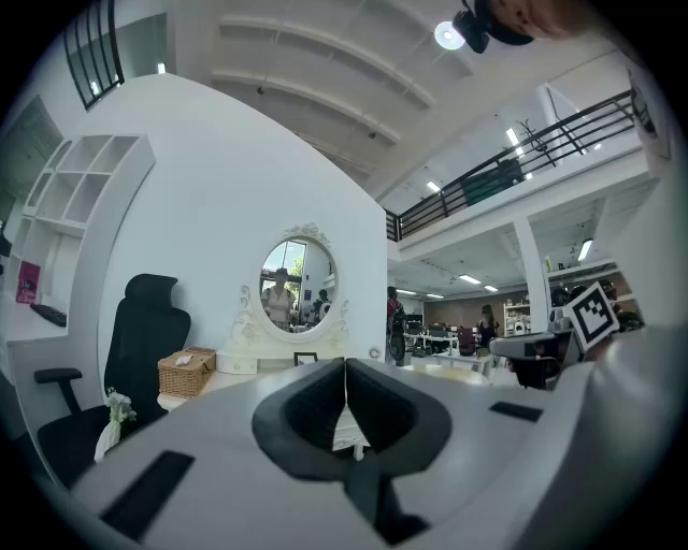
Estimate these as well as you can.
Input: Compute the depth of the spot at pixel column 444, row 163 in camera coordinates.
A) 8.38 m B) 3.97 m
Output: B
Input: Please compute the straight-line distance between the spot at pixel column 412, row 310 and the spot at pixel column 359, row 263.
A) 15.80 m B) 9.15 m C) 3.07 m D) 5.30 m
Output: D
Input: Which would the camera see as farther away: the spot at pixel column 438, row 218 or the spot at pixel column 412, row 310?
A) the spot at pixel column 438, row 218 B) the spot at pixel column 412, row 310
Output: B
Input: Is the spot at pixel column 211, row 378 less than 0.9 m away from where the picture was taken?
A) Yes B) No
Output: A
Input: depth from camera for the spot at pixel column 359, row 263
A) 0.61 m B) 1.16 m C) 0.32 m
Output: B
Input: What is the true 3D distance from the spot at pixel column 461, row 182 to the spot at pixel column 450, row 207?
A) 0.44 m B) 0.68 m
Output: B
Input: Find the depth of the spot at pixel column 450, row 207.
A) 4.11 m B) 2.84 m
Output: B
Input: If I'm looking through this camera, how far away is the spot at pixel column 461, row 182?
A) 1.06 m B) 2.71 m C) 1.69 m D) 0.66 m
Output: B
